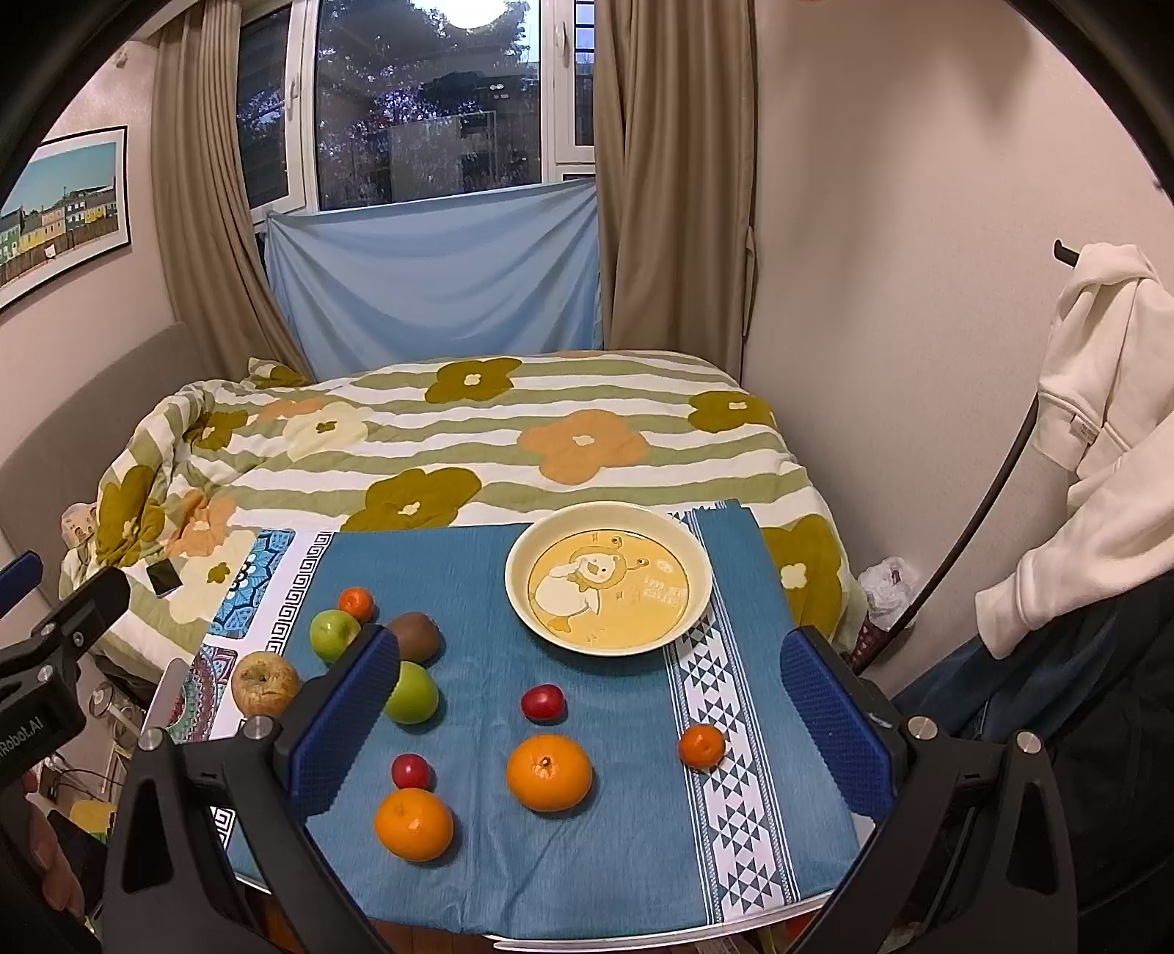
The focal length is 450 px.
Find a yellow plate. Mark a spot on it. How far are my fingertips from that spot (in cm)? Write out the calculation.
Where the fingertips would meet: at (591, 626), depth ≈ 12.9 cm
Yellow plate: at (679, 547), depth ≈ 47.1 cm
Ahead = object depth - fingertip depth = 47.1 - 12.9 = 34.2 cm
Right of the fingertips ≈ 9.7 cm
Down from the fingertips ≈ 1.1 cm
Distance = √(ahead² + right² + down²) = √(34.2² + 9.7² + 1.1²) = 35.6 cm
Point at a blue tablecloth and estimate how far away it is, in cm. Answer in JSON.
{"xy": [624, 845], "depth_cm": 25.6}
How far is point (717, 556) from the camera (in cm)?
48.0
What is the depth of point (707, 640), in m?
0.401
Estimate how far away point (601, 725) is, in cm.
33.8
